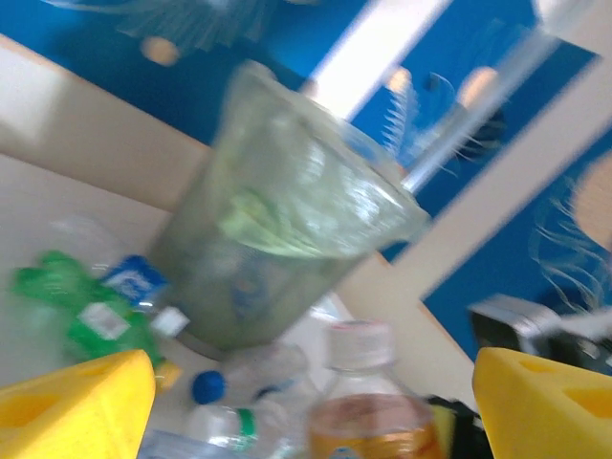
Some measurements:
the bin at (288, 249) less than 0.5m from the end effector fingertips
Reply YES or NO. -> YES
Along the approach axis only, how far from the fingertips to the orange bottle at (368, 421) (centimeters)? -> roughly 3.6cm
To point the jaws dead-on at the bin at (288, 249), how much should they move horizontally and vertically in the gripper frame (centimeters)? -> left by 2.1cm, then down by 10.6cm
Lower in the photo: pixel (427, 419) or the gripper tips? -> pixel (427, 419)
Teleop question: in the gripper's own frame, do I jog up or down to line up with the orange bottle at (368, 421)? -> down
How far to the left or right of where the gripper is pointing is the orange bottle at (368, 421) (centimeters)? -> right by 2.4cm
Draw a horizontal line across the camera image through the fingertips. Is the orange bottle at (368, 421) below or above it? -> below
